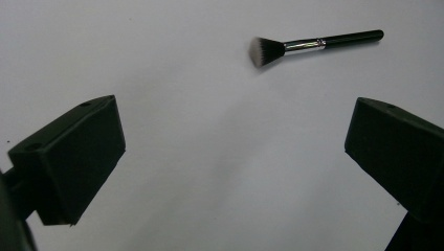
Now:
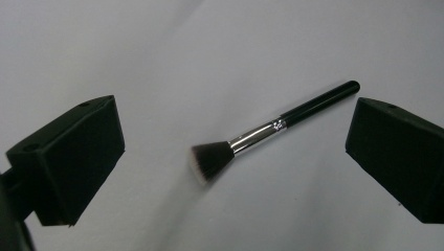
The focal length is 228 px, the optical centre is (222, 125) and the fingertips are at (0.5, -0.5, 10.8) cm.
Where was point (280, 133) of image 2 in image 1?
[318, 51]
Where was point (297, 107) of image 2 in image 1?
[333, 36]
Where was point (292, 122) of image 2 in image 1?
[329, 45]
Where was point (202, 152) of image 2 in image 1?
[265, 44]
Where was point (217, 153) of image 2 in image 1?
[275, 48]
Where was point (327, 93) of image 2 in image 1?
[357, 33]
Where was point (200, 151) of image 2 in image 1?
[264, 42]
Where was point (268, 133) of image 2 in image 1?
[310, 46]
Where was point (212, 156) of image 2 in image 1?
[271, 49]
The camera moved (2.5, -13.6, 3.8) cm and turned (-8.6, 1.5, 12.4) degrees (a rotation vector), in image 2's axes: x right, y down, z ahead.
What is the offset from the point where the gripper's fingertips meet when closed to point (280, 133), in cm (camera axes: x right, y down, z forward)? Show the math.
Match in image 1: (318, 51)
Lens distortion: small
Corrected for the turn = (318, 51) rotated by (8.6, -1.5, -12.4) degrees = (295, -8)
Shift in y = -8 - 133 = -141 px
Pixels from centre = -8 - 125 = -133 px
Depth = (focal length × move down - pixels from centre × move ahead) / shift = (228 × (-13.6) - (-133) × 3.8) / (-141) = (-3100.8 - (-505.4)) / (-141) = -2595.4 / (-141) = 18.4 cm
Right of the camera = (x - centre x) × depth / focal length = (280 - 222) × 18.4 / 228 = 4.7 cm
Down from the camera = (y - centre y) × depth / focal length = (133 - 125) × 18.4 / 228 = 0.6 cm
Offset = (right, down, depth) - fingertips = (4.7, 0.6, 18.4) - (0.5, -0.5, 10.8) = (4.2, 1.1, 7.6) cm
Between the fingers? no
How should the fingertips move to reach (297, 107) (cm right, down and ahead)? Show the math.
Match in image 1: (333, 36)
Lens distortion: small
Corrected for the turn = (333, 36) rotated by (8.6, -1.5, -12.4) degrees = (308, -28)
Shift in y = -28 - 107 = -135 px
Pixels from centre = -28 - 125 = -153 px
Depth = (focal length × move down - pixels from centre × move ahead) / shift = (228 × (-13.6) - (-153) × 3.8) / (-135) = (-3100.8 - (-581.4)) / (-135) = -2519.4 / (-135) = 18.7 cm
Right of the camera = (x - centre x) × depth / focal length = (297 - 222) × 18.7 / 228 = 6.2 cm
Down from the camera = (y - centre y) × depth / focal length = (107 - 125) × 18.7 / 228 = -1.5 cm
Offset = (right, down, depth) - fingertips = (6.2, -1.5, 18.7) - (0.5, -0.5, 10.8) = (5.7, -1.0, 7.9) cm
Between the fingers? no
